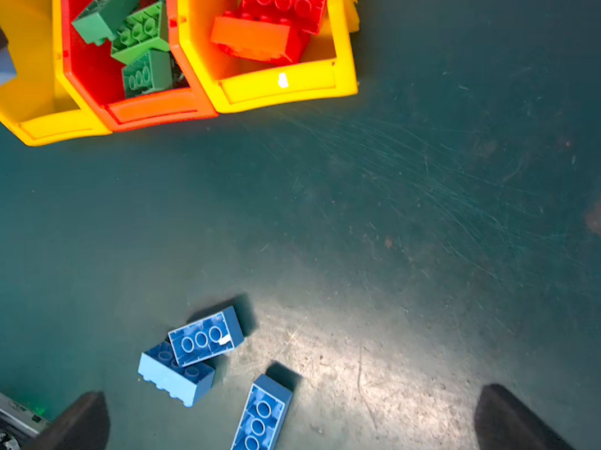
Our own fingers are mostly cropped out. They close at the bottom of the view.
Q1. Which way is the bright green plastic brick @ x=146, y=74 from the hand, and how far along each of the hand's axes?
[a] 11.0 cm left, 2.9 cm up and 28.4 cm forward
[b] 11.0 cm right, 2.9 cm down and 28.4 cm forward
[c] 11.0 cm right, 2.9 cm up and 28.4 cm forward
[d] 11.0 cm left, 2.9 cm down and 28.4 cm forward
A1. [a]

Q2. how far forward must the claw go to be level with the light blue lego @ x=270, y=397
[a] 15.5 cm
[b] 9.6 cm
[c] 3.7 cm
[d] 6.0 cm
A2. [a]

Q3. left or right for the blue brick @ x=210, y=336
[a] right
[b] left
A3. [b]

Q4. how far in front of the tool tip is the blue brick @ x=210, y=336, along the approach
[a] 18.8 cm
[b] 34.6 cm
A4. [a]

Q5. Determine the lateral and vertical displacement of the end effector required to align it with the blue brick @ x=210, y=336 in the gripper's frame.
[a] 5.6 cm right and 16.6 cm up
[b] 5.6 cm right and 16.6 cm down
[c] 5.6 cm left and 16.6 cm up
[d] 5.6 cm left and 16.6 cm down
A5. [d]

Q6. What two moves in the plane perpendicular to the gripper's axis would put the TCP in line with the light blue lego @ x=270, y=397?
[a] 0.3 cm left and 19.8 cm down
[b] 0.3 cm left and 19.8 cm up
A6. [a]

